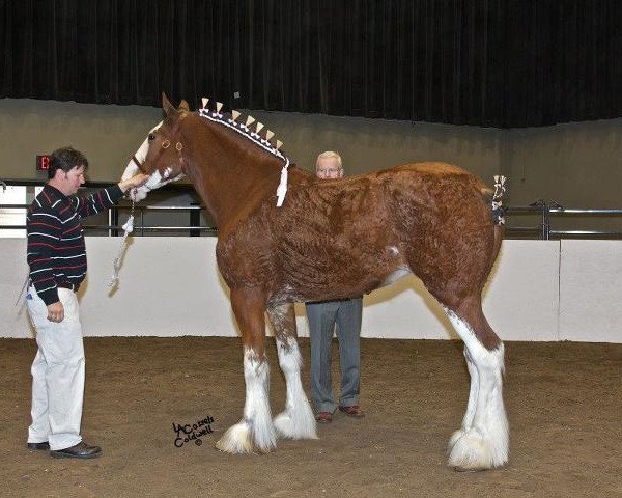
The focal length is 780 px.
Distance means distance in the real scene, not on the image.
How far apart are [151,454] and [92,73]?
9.84 metres

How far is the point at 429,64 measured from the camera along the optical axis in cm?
1477

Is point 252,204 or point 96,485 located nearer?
point 96,485

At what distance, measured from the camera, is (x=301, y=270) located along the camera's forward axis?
406 centimetres

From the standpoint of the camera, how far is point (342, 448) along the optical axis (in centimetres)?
423

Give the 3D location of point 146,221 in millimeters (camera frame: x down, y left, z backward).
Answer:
(-483, 2890, -13656)

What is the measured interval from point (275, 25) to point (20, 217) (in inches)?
213

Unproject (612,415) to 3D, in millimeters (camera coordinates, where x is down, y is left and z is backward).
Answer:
(1077, -1949, -5023)

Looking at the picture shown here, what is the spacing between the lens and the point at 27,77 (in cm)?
1223

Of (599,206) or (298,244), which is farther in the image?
(599,206)

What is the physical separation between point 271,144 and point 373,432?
1.80 m

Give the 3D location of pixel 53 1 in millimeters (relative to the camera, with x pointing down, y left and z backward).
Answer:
(-3923, 4088, -12320)

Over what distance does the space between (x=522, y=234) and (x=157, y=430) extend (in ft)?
39.1

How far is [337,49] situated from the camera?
14.1 meters

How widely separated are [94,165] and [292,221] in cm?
1023

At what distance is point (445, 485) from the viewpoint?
359cm

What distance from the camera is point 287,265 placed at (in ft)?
13.4

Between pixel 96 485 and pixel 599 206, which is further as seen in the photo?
pixel 599 206

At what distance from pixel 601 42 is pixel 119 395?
11.7 metres

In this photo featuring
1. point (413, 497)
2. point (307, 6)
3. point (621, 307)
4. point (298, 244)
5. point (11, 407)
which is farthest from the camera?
point (307, 6)

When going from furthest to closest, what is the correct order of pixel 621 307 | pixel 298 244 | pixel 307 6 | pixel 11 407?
1. pixel 307 6
2. pixel 621 307
3. pixel 11 407
4. pixel 298 244

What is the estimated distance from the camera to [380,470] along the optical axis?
381 centimetres

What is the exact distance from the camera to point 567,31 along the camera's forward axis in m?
14.5
